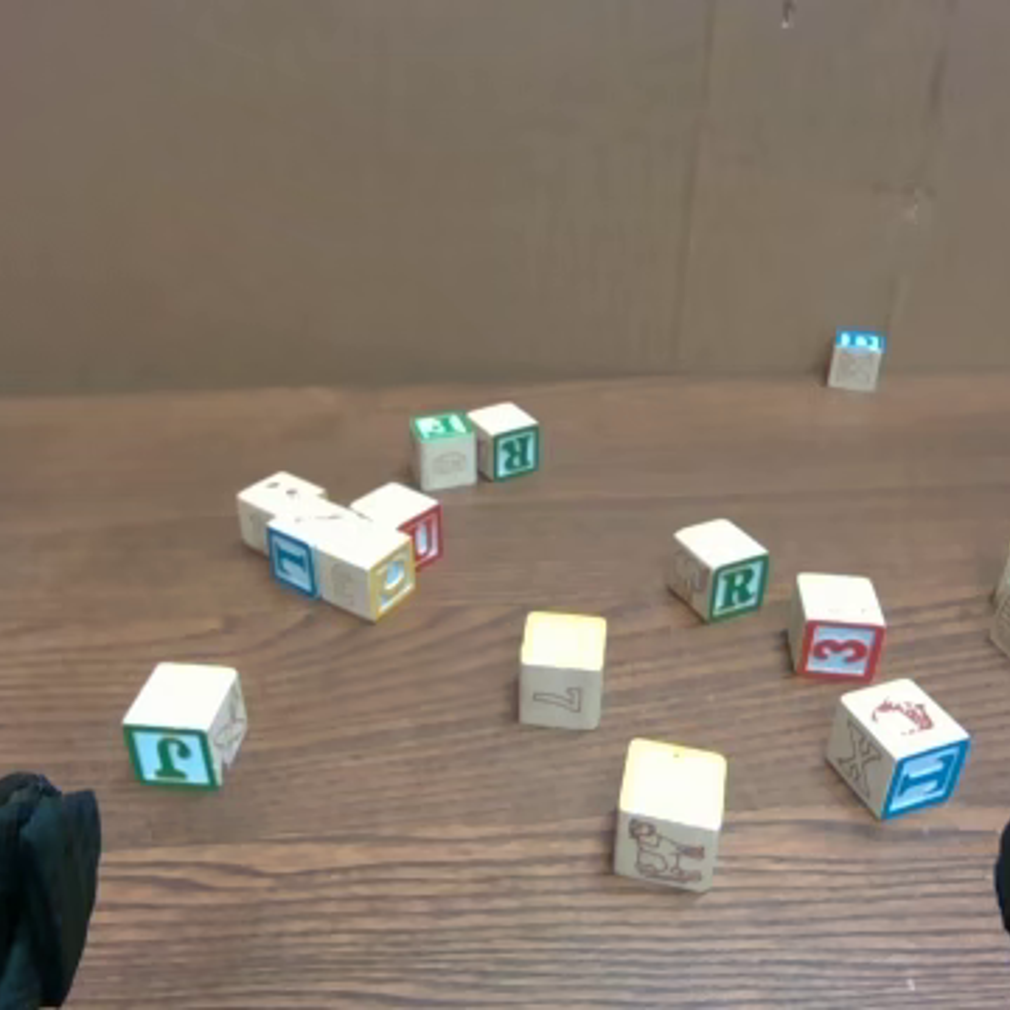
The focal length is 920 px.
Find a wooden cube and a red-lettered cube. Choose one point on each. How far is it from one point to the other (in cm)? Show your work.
Wooden cube: at (189, 714), depth ≈ 30.3 cm
Red-lettered cube: at (394, 506), depth ≈ 41.9 cm
Difference in the image plane ≈ 8.7 cm
Depth difference = 41.9 − 30.3 = 11.6 cm
Straight-line distance = √(difference in the image plane² + depth difference²) = √(8.7² + 11.6²) = 14.5 cm
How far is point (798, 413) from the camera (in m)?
0.58
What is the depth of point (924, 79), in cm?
54.7
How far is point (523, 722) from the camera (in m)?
0.34
